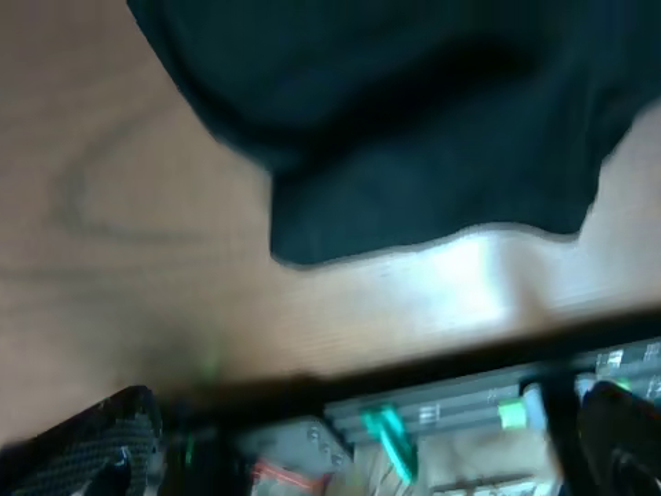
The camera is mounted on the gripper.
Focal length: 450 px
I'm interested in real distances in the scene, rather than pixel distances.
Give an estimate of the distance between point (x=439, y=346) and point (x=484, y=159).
13.5 centimeters.
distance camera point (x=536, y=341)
26.5 centimeters.
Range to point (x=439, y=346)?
27.6 centimeters.
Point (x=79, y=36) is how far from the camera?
17.7 centimeters.
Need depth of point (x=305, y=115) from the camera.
18.8 centimeters.
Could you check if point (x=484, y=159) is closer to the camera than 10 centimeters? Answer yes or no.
No.
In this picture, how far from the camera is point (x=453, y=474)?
32.6 centimeters.
